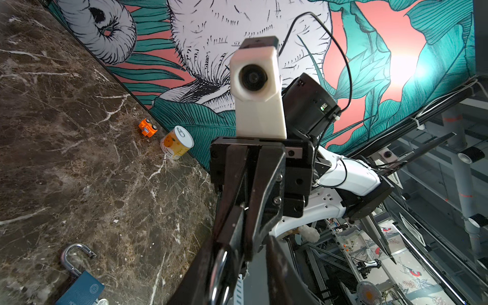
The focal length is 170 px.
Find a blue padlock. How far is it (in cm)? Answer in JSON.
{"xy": [84, 292], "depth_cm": 21.1}
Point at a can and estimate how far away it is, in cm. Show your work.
Pixel: (177, 142)
Endpoints: (165, 154), (188, 132)
Apparent span = sqrt((188 - 165)**2 + (154 - 132)**2) = 32 px
Real span ~ 9.2 cm
Depth = focal length * real span / apparent span = 170 * 9.2 / 32 = 48.9 cm
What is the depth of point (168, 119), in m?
0.64
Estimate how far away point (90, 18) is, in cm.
50.9
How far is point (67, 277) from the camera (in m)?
0.22
